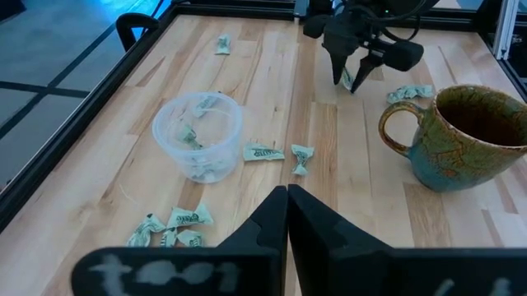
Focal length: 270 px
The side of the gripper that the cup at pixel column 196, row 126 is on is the left.
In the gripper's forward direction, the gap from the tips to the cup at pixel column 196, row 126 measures 27.0cm.
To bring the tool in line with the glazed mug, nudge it right.
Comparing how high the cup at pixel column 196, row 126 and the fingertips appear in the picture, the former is higher.
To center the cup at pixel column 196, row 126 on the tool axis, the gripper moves 10.9cm left and 4.1cm down.
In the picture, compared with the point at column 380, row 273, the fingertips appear higher.
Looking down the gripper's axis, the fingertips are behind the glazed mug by 15.2cm.
